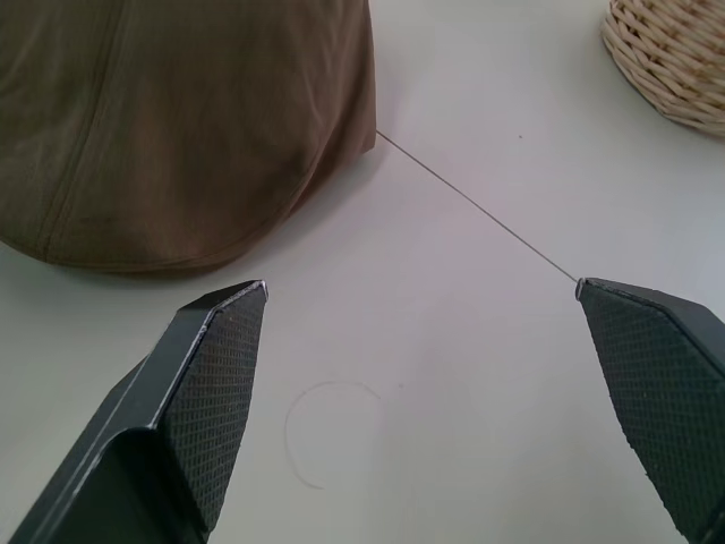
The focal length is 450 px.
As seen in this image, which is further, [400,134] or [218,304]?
[400,134]

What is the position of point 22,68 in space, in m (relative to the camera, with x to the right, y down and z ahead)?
(-0.143, -0.086, 0.186)

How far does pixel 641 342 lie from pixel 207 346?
0.075 metres

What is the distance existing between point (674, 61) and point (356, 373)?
35.1cm

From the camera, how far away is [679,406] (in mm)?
69

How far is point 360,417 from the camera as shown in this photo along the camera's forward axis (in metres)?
0.203

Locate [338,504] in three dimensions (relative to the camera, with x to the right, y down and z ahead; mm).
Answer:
(-8, 96, 181)

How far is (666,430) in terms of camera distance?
7.1cm

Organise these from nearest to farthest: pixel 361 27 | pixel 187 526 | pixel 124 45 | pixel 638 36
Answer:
pixel 187 526 → pixel 124 45 → pixel 361 27 → pixel 638 36

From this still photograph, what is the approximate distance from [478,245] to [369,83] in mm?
121

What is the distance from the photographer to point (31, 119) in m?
0.192

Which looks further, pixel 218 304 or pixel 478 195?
pixel 478 195

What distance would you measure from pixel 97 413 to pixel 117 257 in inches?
6.26

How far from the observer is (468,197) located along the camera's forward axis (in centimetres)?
29.4

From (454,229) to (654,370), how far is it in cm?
20.6

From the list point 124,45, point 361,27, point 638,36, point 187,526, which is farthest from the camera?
point 638,36

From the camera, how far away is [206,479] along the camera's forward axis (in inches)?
2.65

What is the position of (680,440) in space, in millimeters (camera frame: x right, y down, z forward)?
(50, 26, 68)

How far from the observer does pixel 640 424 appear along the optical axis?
0.078 metres

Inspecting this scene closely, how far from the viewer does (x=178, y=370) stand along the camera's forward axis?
64 mm

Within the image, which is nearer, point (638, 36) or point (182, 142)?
point (182, 142)

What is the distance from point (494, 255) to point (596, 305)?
179 millimetres

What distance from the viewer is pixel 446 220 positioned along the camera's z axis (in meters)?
0.279
